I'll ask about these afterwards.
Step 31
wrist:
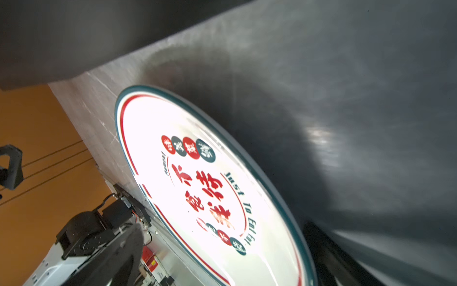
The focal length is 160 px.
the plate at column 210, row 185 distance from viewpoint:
13.6cm
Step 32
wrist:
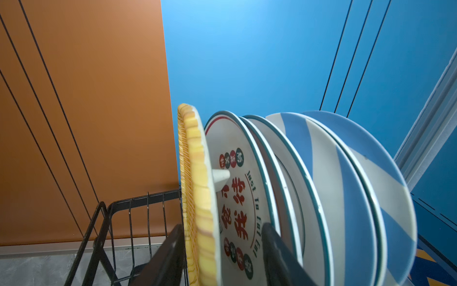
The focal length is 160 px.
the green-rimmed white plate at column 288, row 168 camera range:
12.1cm
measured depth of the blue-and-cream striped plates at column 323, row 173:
14.5cm
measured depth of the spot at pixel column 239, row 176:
13.7cm
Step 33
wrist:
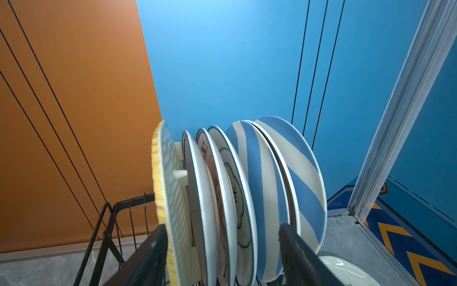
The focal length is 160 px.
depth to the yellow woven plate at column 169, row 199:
12.5cm
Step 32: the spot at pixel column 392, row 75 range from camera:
35.5cm
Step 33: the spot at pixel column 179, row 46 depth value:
31.7cm
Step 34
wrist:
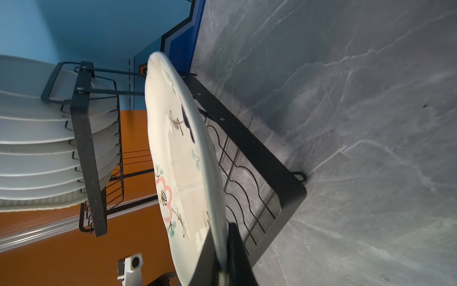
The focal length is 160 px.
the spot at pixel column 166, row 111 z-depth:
15.3cm
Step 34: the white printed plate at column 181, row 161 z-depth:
15.4cm
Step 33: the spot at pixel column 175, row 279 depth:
12.7cm
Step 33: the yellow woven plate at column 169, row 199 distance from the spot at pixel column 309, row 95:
39.6cm
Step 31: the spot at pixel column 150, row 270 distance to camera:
73.3cm
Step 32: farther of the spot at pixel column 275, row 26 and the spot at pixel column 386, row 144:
the spot at pixel column 386, row 144
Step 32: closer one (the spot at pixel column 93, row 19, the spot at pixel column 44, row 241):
the spot at pixel column 93, row 19
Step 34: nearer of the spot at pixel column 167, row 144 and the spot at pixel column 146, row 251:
the spot at pixel column 167, row 144
